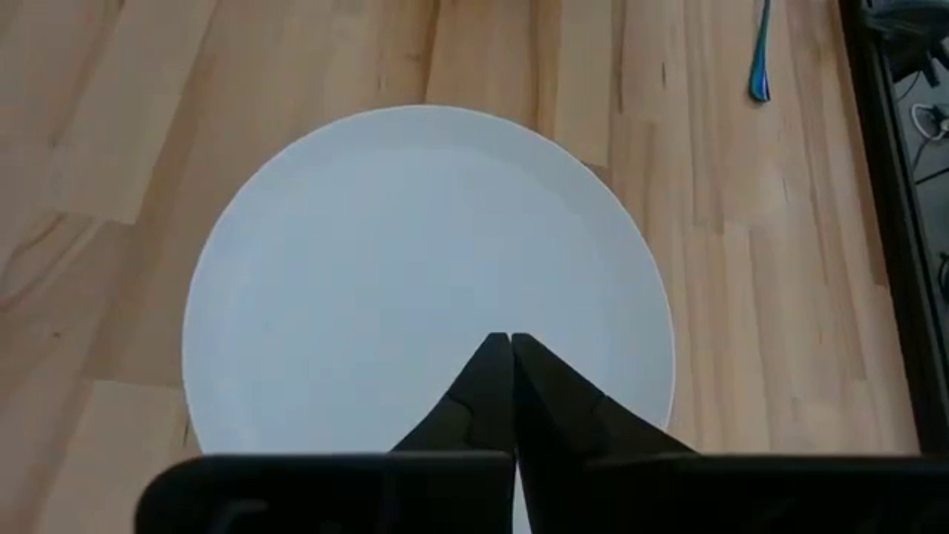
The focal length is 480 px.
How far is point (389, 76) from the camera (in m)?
0.317
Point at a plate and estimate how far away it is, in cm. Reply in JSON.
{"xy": [423, 232], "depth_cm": 28.5}
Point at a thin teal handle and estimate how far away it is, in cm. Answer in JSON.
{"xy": [759, 91], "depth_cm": 40.5}
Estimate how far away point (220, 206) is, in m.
0.265
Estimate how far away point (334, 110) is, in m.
0.300
